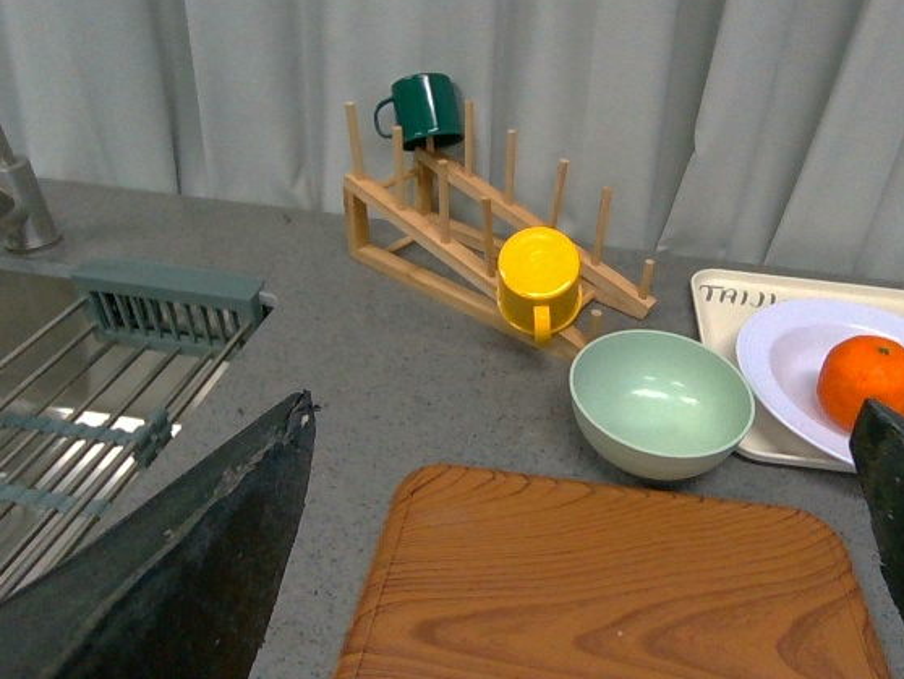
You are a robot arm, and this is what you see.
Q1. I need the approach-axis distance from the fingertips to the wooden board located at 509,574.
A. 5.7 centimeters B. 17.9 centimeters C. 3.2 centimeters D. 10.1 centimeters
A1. B. 17.9 centimeters

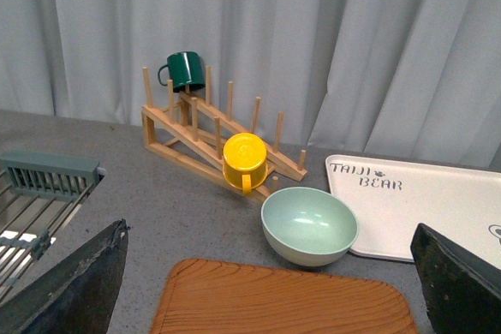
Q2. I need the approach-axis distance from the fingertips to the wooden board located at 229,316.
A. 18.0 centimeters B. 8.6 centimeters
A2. A. 18.0 centimeters

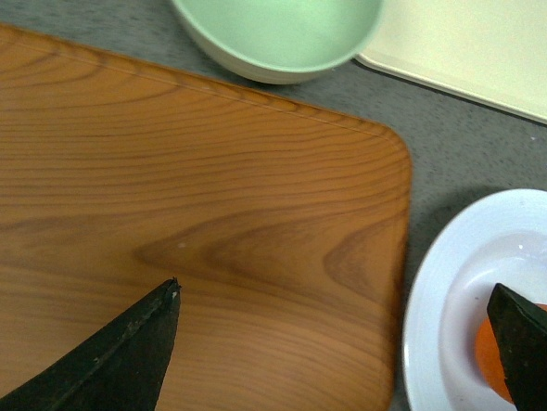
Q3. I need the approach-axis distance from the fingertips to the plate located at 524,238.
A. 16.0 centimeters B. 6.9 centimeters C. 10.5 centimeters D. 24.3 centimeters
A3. A. 16.0 centimeters

